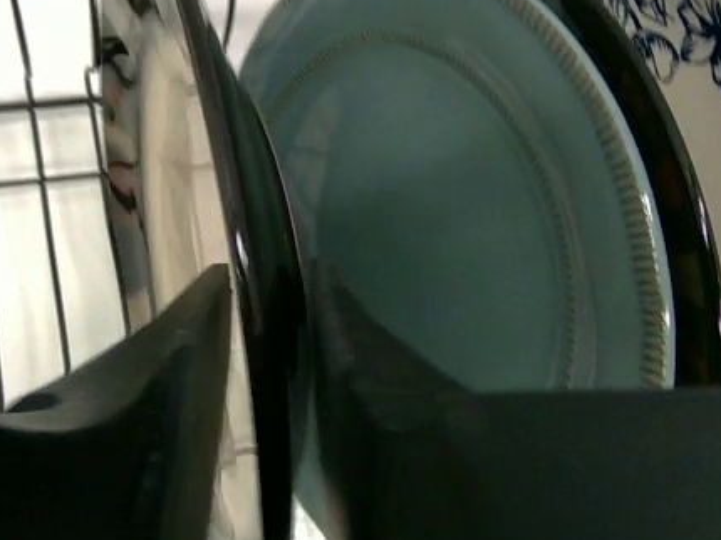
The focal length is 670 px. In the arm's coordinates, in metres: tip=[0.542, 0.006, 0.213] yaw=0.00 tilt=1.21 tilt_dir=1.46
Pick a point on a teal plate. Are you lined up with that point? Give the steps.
Teal plate: at (466, 180)
Spot straight below the gripper: (270, 278)
Offset right in the picture ≈ 0.064 m
Offset up in the picture ≈ 0.035 m
Picture right, in the arm's axes = (cos(yaw), sin(yaw)) = (cos(0.00), sin(0.00)) = (1.000, 0.000)
Picture up, in the arm's axes = (-sin(yaw), cos(yaw)) = (0.000, 1.000)
Move = offset right × picture right + offset up × picture up = 0.064 × (1.000, 0.000) + 0.035 × (0.000, 1.000) = (0.064, 0.035) m
Goal = tip + move = (0.542, 0.006) + (0.064, 0.035) = (0.606, 0.041) m
Length of the move = √(0.064² + 0.035²) = 0.073 m
Lined up (within 0.02 m)? 0.073 ≥ 0.02, so no
